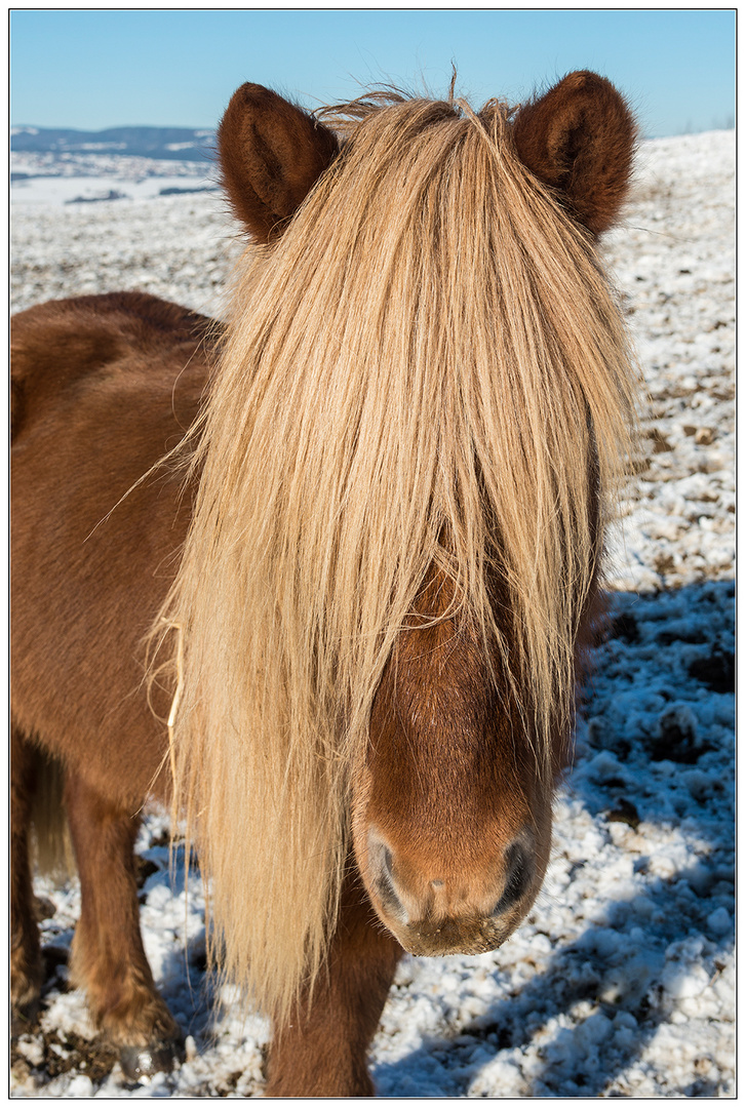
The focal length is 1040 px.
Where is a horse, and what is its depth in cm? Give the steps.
Location: (329, 559)
Opposite edges: (166, 1064), (454, 94)
Span in pixels = sqrt((454 - 166)^2 + (1064 - 94)^2) = 1012 px
Real span: about 75.0 cm
Depth = focal length * real span / span in pixels = 1040 * 75.0 / 1012 = 77.1 cm
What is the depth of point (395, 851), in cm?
70.8
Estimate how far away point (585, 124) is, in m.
0.737
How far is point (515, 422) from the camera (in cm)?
72.8
